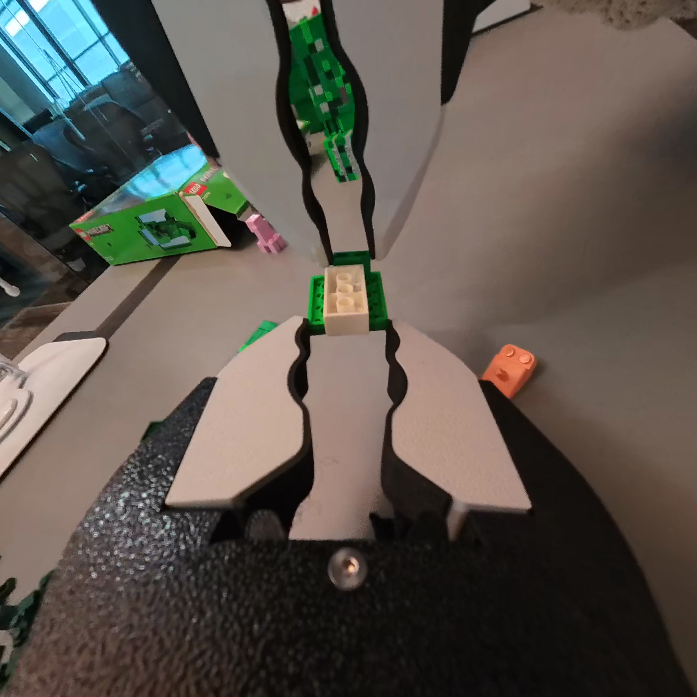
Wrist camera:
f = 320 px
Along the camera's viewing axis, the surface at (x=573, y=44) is 40.0 cm out.
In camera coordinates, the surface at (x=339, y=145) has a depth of 36.0 cm.
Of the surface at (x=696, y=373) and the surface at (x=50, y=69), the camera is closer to the surface at (x=696, y=373).
